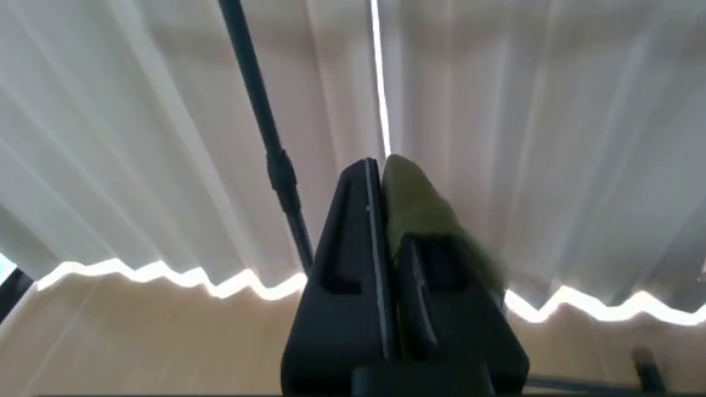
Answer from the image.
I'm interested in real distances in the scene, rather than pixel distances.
the spot at pixel (252, 130) to the spot at pixel (79, 262) dist = 110.6 cm
depth at the spot at pixel (253, 209) = 105.0 cm
the spot at pixel (170, 364) distance from viewpoint = 123.5 cm
measured depth of the spot at pixel (252, 130) = 85.2 cm
